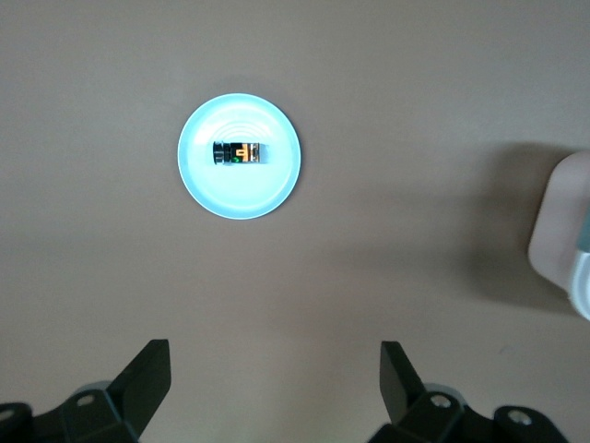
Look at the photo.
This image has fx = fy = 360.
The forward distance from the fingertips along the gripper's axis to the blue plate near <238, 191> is 401 millimetres.
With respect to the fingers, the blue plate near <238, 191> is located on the left.
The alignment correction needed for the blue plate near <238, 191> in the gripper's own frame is 83 millimetres to the left and 80 millimetres up.
